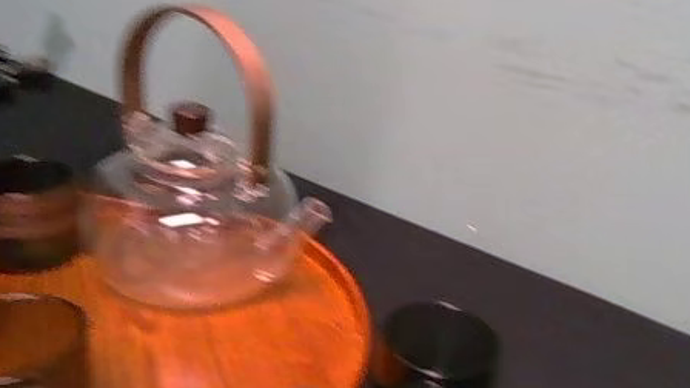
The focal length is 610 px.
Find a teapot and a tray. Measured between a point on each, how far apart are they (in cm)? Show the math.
Teapot: pixel (193, 225), depth: about 37.5 cm
Tray: pixel (193, 387), depth: about 34.1 cm
Gap across the image: about 9.2 cm
Depth gap = 37.5 - 34.1 = 3.4 cm
Total distance = sqrt(gap across the image^2 + depth gap^2) = sqrt(9.2^2 + 3.4^2) = 9.8 cm
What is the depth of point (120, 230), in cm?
37.5
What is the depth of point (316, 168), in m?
0.643
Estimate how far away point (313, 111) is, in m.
0.622
